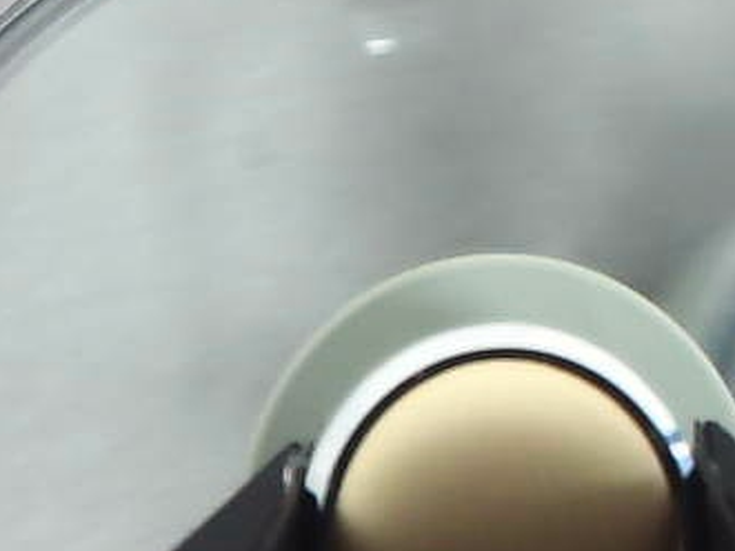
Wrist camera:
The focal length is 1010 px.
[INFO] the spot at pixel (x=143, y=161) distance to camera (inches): 17
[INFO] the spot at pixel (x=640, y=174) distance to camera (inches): 16
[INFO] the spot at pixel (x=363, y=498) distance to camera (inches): 4
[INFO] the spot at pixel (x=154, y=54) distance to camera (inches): 18
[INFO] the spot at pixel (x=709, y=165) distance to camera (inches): 16
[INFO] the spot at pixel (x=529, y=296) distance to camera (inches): 5
